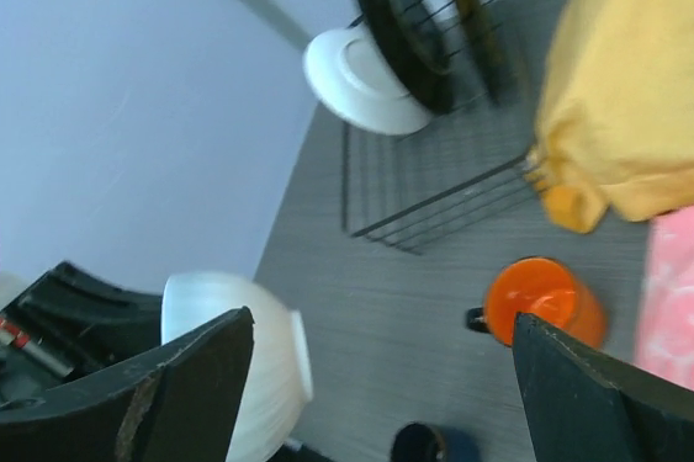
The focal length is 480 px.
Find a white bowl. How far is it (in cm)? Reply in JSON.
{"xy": [345, 69], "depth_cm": 63.5}
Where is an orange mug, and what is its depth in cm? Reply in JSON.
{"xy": [540, 287], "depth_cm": 47.8}
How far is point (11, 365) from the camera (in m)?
0.268
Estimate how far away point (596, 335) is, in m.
0.434
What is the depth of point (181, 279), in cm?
25.9
